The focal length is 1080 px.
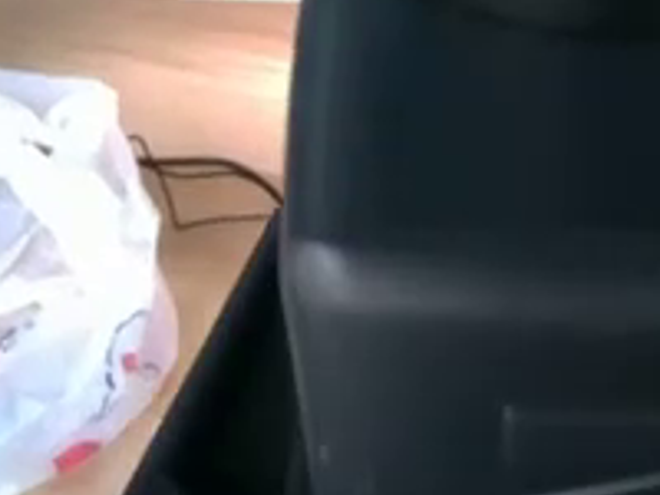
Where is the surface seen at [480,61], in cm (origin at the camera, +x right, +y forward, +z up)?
(0.8, 5.7, 1.0)

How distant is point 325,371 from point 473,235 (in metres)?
0.011

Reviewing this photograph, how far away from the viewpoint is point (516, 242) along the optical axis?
49 mm

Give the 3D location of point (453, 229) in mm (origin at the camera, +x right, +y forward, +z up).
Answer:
(6, 50, 1)

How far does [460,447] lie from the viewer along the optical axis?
0.183 feet

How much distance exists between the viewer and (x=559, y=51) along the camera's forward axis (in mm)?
58

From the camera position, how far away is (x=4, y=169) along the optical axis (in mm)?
588

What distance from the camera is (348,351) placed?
0.052 metres

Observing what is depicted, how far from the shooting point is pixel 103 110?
1.956 ft

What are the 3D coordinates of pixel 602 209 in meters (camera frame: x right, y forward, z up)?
(0.013, 0.050, 0.002)

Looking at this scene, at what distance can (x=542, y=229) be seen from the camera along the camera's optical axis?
49 millimetres

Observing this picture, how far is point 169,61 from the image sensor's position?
791 mm

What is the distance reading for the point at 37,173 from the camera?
56.9 cm
